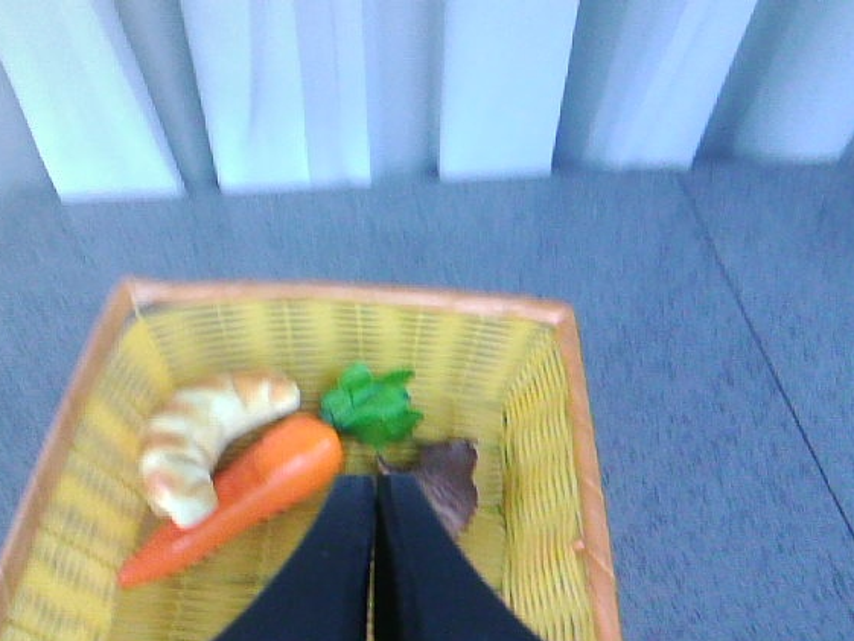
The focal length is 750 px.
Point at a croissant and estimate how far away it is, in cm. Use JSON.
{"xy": [215, 410], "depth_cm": 43.5}
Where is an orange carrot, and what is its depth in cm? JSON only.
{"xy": [296, 460], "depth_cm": 42.3}
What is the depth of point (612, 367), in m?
0.515
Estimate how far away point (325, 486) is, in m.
0.451
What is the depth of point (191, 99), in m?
0.574
